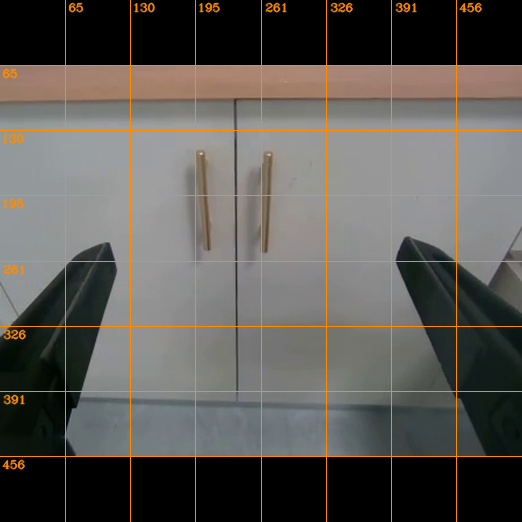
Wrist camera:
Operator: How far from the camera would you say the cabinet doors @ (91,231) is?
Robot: 20.6 inches
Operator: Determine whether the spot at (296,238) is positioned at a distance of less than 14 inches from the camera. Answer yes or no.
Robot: No
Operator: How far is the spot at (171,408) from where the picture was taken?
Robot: 35.4 inches
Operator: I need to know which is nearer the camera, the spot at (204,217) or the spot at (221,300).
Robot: The spot at (204,217)
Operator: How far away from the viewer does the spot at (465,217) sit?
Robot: 21.1 inches
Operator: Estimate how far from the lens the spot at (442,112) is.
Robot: 17.5 inches
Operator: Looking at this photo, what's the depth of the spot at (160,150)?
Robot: 17.9 inches
